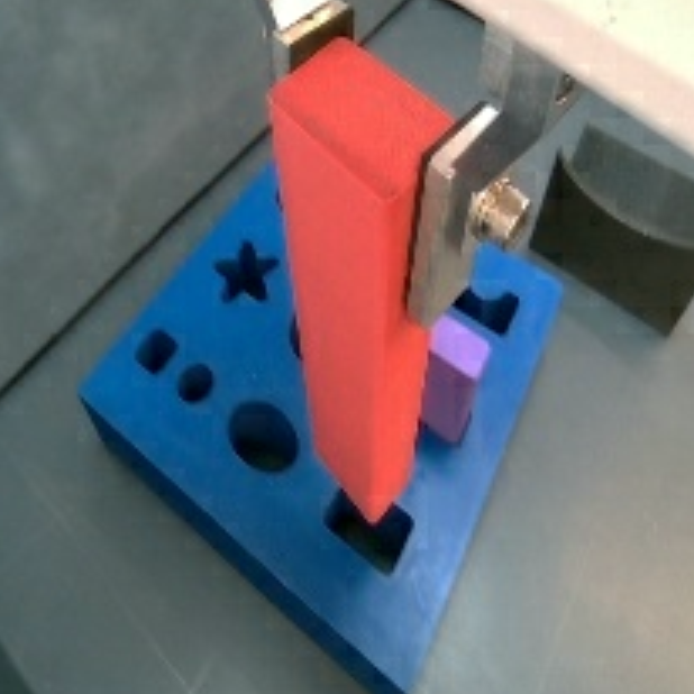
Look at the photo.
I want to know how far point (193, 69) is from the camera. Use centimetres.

Close to 45.7 centimetres.

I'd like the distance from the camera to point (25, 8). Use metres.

Close to 0.375 metres.

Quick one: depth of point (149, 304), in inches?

Approximately 13.6 inches.

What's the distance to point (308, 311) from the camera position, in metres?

Around 0.180 metres.

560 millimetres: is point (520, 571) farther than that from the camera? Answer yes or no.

No.

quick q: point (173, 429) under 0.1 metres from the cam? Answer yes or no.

No.

